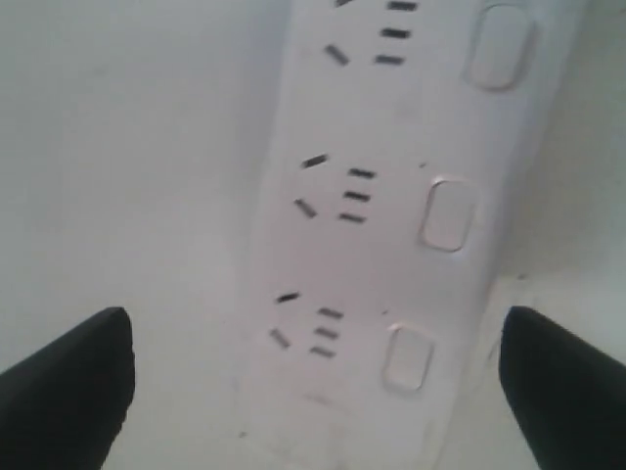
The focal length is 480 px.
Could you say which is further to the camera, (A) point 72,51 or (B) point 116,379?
(A) point 72,51

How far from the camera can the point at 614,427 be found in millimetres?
79

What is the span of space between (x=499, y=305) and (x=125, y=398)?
100 mm

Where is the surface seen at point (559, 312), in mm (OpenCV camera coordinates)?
(66, 26, 129)

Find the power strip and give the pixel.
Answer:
[372,246]

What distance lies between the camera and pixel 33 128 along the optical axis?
0.227 meters

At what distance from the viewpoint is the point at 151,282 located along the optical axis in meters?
0.218

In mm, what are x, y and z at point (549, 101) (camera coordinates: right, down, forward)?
(59, -28, 121)

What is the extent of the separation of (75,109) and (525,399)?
0.206 metres

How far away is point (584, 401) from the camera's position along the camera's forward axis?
0.087 m

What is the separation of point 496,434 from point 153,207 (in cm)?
16.1

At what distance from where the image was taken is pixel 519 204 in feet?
0.420

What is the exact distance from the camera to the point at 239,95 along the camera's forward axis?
184 mm

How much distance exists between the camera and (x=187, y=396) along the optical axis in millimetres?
222

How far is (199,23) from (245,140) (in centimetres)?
4.8

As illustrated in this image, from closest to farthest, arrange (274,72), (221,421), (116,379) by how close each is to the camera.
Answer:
(116,379) → (274,72) → (221,421)

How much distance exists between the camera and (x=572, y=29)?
0.378ft

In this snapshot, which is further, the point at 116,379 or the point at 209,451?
the point at 209,451
